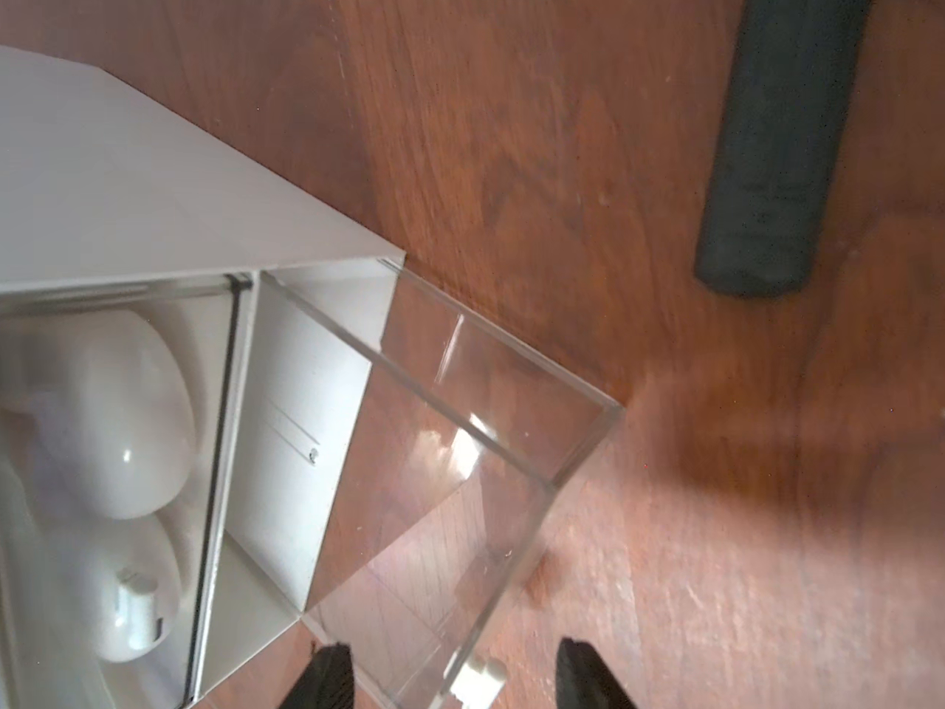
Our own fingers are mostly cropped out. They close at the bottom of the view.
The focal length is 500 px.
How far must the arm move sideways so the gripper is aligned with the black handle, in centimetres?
5.1 cm to the right
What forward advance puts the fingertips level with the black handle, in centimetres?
3.0 cm
